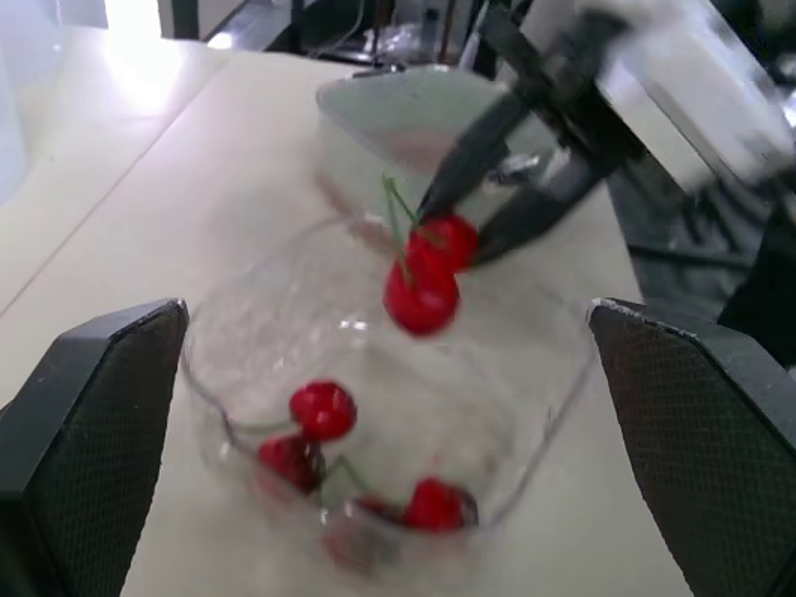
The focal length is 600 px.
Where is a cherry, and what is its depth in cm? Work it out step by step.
Location: (322, 405)
Edges: (307, 384), (340, 436)
Span in pixels = √((340 − 307)² + (436 − 384)²) = 62 px
True span ≈ 2.9 cm
Depth = focal length × true span / span in pixels = 600 × 2.9 / 62 = 28.1 cm
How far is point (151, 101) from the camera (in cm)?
57.6
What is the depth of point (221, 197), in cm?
45.2
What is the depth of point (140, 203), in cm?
44.0
